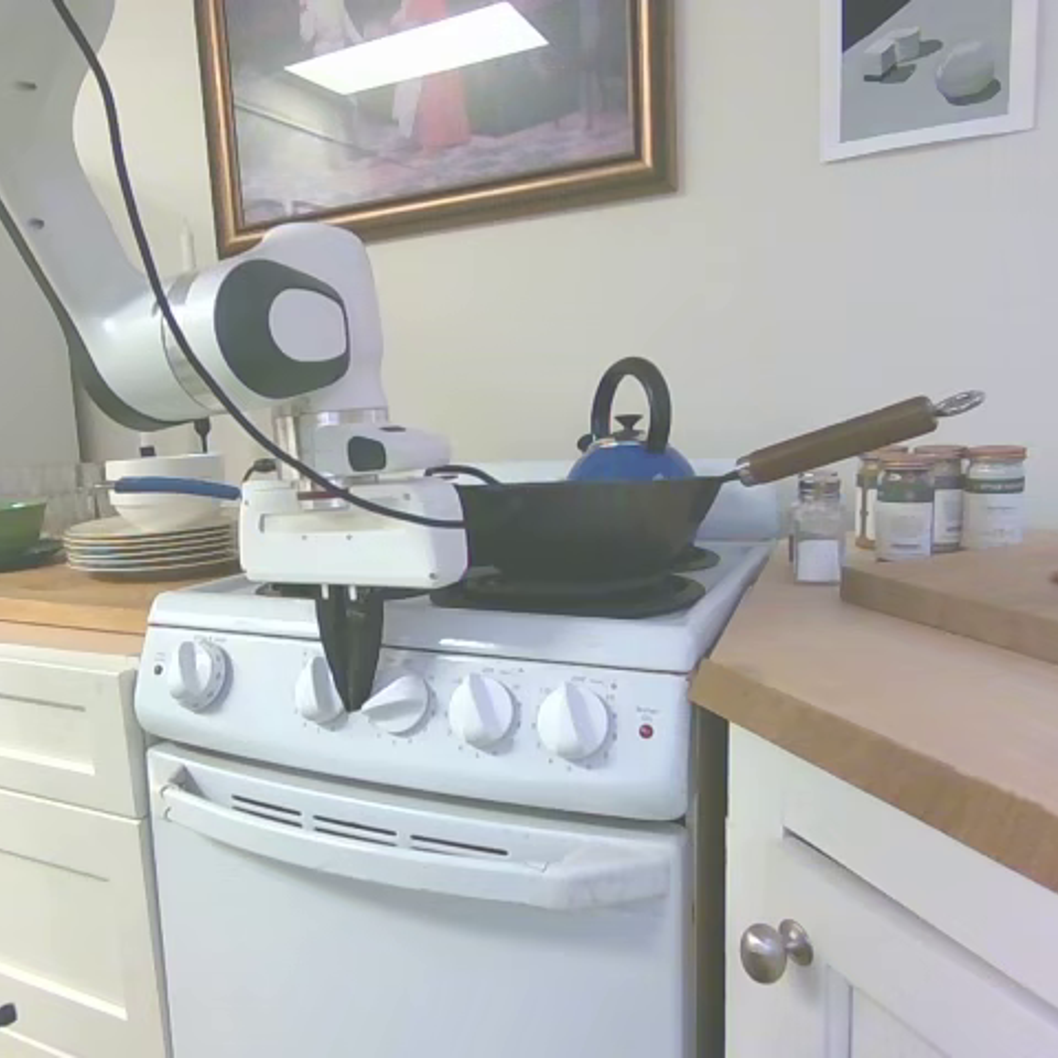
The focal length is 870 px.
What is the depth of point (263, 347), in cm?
51.6
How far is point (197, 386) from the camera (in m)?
0.538
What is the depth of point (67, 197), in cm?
53.7
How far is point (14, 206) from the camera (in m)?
0.518
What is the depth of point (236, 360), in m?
0.514
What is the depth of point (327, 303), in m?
0.554
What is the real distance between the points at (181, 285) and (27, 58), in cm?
14.1
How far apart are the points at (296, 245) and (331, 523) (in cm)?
19.3
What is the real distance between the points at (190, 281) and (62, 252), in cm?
8.4
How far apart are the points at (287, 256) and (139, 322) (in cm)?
10.2
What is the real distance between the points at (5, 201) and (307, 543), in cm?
29.2
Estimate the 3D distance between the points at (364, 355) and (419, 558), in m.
0.148
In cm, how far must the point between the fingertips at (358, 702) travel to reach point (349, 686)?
1.9
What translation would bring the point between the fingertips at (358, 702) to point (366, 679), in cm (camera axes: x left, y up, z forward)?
-0.7, 1.8, -1.0
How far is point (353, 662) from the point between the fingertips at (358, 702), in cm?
3.7
